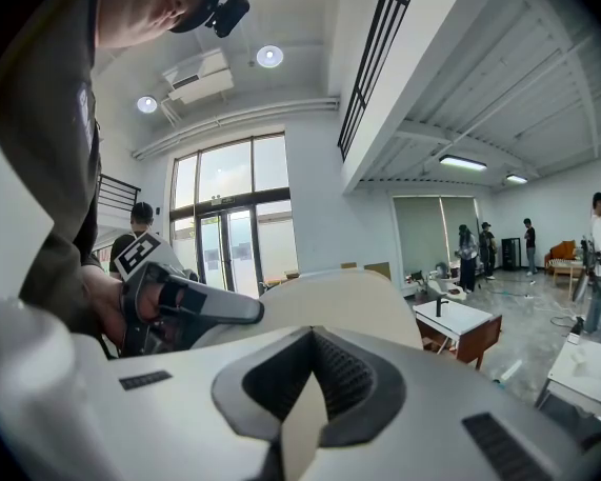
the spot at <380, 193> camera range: 3.37 m
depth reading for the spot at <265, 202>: 3.65 m
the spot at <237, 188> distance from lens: 3.75 m
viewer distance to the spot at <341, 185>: 3.35 m
